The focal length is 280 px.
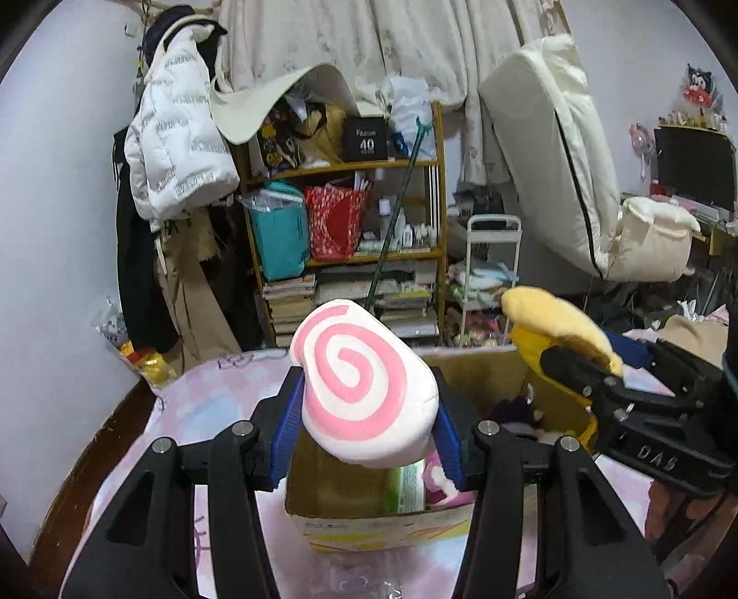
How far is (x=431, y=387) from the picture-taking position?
9.6 cm

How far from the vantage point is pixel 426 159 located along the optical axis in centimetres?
85.7

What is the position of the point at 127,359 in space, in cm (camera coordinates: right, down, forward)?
(-86.0, 21.5, 74.6)

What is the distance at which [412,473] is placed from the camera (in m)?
0.203

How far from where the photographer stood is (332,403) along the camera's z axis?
10.2 cm

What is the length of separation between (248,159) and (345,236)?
445 mm

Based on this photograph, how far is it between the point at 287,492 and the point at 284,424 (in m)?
0.101

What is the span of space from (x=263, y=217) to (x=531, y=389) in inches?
33.41

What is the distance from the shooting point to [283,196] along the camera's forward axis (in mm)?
861

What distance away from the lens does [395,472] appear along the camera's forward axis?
20.4 cm

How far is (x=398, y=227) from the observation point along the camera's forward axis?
104.5 cm

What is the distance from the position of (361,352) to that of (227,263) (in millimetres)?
1073

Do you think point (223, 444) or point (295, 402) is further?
point (295, 402)

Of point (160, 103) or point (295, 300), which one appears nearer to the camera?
point (160, 103)

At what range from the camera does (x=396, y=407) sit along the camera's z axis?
0.306 ft

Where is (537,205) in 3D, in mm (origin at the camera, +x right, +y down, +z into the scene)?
(599, -329, 820)

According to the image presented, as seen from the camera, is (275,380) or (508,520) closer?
(508,520)

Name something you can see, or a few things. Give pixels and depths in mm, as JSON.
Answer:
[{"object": "pink spiral", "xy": [365, 390], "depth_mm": 101}, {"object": "open cardboard box", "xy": [383, 530], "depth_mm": 140}, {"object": "cluttered wooden shelf", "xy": [351, 240], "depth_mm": 976}, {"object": "tilted cream chair", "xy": [577, 175], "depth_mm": 541}]
